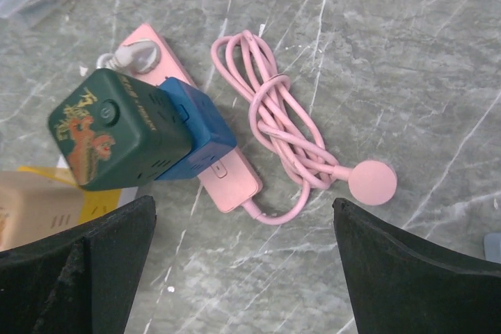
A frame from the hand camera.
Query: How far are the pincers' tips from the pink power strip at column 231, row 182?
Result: 125 mm.
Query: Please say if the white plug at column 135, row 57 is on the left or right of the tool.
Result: Left.
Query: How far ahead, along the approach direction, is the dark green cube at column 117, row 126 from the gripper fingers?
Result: 41 mm.
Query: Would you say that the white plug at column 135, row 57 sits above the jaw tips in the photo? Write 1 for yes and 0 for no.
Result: 1.
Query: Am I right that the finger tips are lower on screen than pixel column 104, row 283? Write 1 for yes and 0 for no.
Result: 0.
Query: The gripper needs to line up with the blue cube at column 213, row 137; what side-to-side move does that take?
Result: Left by 24 mm.
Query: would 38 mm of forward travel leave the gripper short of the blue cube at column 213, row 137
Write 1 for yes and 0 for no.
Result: 1
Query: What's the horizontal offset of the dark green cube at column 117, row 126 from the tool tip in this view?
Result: Left by 70 mm.
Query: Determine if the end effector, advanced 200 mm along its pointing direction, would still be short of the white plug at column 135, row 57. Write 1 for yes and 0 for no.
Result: 0
